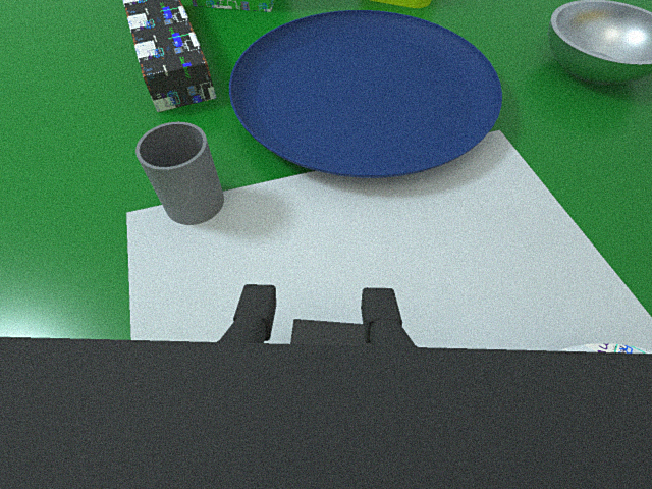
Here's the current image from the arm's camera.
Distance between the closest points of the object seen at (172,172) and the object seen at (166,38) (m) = 0.093
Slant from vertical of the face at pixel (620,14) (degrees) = 13
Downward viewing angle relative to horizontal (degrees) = 56
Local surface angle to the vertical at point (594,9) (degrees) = 11
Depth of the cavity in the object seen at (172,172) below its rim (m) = 0.052
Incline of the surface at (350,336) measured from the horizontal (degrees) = 0
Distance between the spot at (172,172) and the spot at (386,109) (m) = 0.192
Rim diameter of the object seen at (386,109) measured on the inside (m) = 0.227
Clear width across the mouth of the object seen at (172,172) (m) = 0.039
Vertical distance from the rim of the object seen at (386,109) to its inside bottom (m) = 0.014
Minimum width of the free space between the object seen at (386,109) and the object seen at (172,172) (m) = 0.041
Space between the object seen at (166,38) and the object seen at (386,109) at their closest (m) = 0.017
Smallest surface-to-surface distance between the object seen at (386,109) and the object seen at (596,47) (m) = 0.059
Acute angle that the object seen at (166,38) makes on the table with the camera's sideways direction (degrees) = 68
